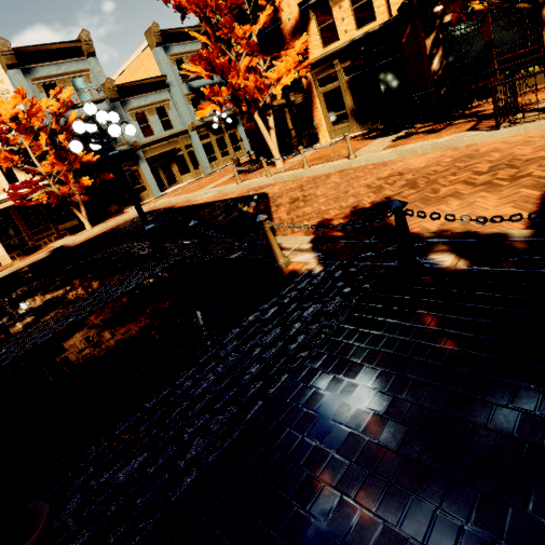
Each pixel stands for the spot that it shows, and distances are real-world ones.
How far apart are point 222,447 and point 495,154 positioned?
24.6ft

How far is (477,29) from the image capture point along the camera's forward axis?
12.3 m

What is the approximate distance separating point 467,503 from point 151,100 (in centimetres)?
2868

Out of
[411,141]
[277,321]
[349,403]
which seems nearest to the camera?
[349,403]

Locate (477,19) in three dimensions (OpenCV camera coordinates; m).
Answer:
(7.33, -9.08, 12.19)

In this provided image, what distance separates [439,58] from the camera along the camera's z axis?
13.4m

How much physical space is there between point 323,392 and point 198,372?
1.39 meters

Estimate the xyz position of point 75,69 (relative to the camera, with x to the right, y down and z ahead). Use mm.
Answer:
(-12933, -13275, 21004)

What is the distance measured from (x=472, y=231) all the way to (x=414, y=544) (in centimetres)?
350

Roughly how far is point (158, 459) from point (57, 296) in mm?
7464

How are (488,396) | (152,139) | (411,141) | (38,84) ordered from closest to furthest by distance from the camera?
1. (488,396)
2. (411,141)
3. (38,84)
4. (152,139)

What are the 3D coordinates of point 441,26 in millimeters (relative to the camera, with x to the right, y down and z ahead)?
(6434, -9394, 12896)

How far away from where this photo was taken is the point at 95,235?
716 inches

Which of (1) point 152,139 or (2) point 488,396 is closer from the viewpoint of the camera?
(2) point 488,396

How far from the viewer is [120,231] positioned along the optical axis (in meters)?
16.3

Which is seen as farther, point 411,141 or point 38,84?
point 38,84

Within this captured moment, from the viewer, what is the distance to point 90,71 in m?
21.5

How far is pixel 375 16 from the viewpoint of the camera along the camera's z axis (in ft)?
45.4

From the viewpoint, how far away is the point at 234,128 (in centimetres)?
3004

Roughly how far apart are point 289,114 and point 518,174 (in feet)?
49.8

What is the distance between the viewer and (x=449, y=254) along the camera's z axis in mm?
4008

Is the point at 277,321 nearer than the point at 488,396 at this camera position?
No

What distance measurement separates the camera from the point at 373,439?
235 cm
